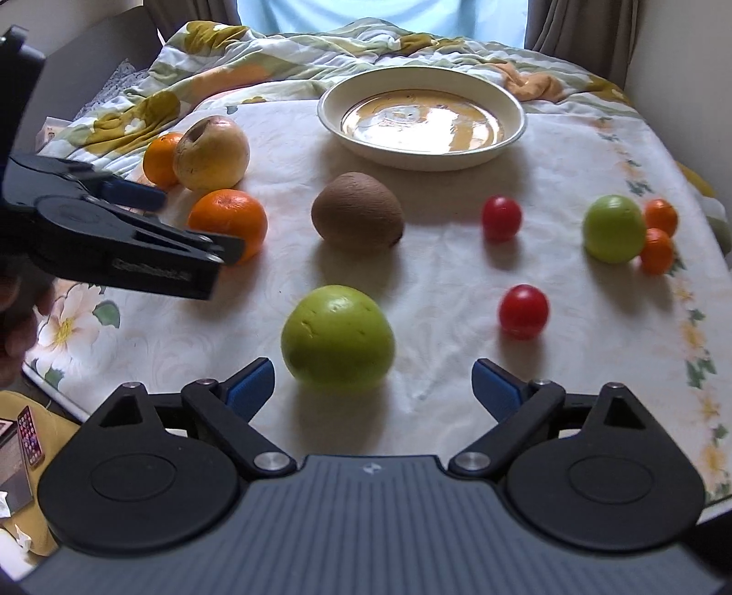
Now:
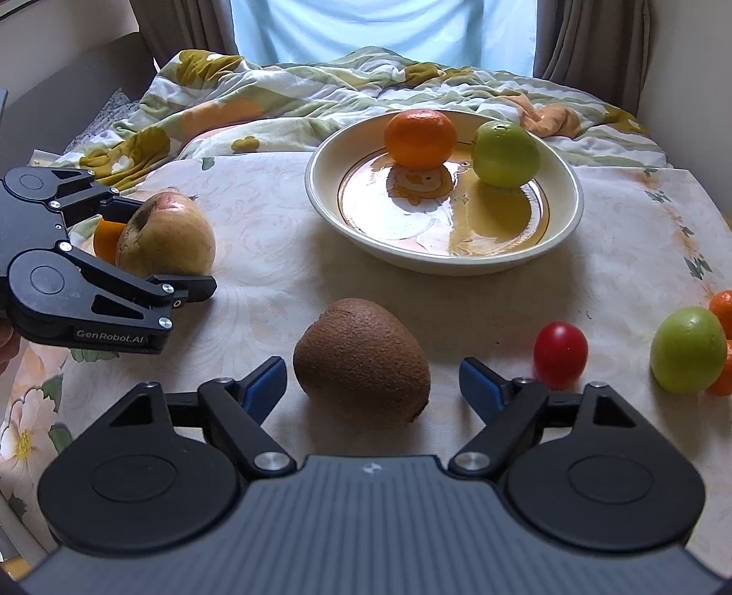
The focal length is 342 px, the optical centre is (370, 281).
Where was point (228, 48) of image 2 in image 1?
[232, 19]
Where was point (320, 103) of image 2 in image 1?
[321, 68]
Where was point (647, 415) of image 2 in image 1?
[581, 273]
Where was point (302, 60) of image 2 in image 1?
[303, 29]
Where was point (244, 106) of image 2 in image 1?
[251, 71]
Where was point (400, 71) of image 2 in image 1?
[396, 40]
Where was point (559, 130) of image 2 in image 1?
[542, 95]
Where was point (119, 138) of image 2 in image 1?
[130, 103]
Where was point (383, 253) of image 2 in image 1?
[374, 151]
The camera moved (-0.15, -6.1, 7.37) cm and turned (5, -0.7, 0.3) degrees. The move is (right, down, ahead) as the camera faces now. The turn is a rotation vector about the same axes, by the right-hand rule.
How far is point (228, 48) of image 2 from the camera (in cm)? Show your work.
Match in image 1: (232, 19)
Lens distortion: too large to triangulate
Estimated depth ≈ 109.6 cm
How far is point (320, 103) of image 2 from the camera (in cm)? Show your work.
Match in image 1: (321, 68)
Lens distortion: too large to triangulate
Estimated depth ≈ 75.9 cm
